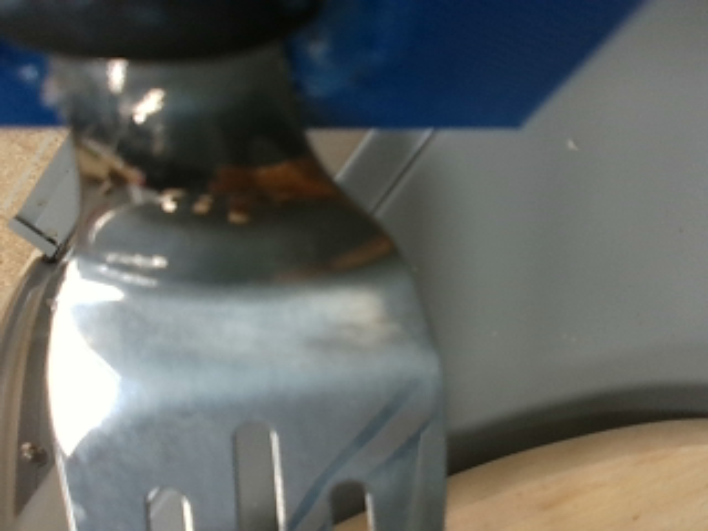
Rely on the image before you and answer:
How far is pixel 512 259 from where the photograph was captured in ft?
0.423

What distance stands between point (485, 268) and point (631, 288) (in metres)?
0.031

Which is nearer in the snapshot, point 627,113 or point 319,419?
point 319,419

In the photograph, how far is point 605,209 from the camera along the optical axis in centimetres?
12.8

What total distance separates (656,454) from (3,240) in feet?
1.090

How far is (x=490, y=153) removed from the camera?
12.1 cm

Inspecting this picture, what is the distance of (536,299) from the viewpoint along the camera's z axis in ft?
0.435

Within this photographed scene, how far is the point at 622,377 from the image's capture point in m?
0.142

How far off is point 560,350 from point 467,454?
0.095 feet

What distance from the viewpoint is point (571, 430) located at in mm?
143

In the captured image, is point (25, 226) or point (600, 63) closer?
point (600, 63)

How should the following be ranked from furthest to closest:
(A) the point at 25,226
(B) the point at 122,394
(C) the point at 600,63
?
(A) the point at 25,226
(C) the point at 600,63
(B) the point at 122,394

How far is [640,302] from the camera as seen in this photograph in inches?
5.37

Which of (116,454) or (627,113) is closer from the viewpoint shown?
(116,454)

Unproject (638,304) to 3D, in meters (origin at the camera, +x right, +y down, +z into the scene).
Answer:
(0.055, 0.008, 0.137)

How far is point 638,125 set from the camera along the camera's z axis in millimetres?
124

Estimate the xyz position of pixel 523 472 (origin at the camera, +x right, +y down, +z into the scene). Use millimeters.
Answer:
(30, 39, 127)

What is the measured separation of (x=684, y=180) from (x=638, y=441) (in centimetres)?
5.0

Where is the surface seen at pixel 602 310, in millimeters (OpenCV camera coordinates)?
(48, 10, 136)

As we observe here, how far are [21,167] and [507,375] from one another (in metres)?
0.293

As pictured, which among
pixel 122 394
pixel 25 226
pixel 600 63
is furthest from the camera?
pixel 25 226

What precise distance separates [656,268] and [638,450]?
0.116ft

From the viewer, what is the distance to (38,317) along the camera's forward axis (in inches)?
9.29
